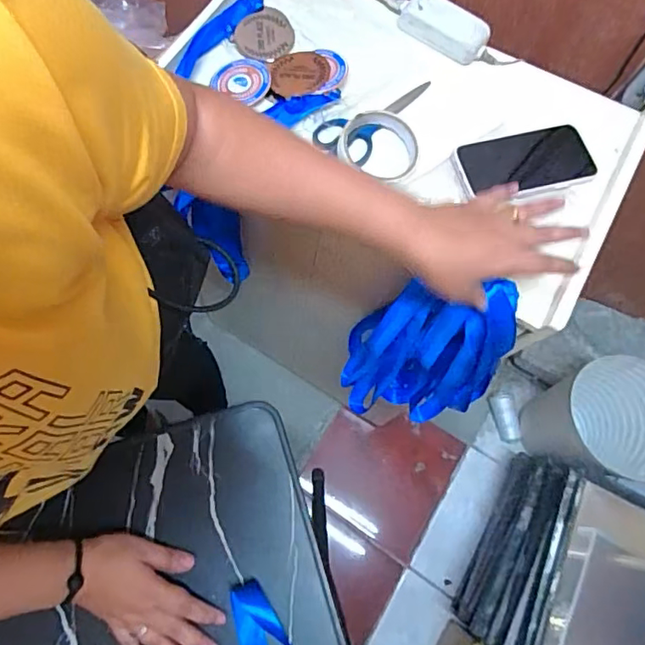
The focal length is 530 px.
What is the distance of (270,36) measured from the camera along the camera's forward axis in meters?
0.62

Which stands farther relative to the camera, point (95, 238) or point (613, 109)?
point (613, 109)

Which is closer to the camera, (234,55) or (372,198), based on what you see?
(372,198)

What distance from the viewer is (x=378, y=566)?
51.57 inches

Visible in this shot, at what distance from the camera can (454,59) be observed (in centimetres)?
63.6

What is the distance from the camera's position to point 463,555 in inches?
50.02

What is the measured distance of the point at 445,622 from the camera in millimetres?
1258

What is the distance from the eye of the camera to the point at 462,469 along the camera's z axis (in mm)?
1347

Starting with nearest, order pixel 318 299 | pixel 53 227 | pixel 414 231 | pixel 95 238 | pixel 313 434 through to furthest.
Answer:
pixel 53 227 < pixel 95 238 < pixel 414 231 < pixel 318 299 < pixel 313 434

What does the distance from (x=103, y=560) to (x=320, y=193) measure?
0.41 meters

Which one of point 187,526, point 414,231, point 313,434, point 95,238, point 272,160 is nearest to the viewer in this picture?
point 95,238

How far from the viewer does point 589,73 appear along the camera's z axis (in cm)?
82.4

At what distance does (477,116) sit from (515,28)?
321 millimetres

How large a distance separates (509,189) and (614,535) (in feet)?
4.00

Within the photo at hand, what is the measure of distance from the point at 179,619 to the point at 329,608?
0.497 feet

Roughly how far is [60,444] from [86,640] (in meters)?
0.38

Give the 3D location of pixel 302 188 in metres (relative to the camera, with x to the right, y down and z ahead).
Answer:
(-0.015, -0.103, 0.397)

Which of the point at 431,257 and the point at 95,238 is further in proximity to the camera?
the point at 431,257

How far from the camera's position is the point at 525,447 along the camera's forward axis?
1.32m

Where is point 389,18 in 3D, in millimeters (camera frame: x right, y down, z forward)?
(87, -388, 649)

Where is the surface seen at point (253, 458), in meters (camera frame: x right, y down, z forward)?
(-0.079, 0.147, 0.612)

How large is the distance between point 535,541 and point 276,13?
987 mm

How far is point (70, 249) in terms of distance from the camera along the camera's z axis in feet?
0.70
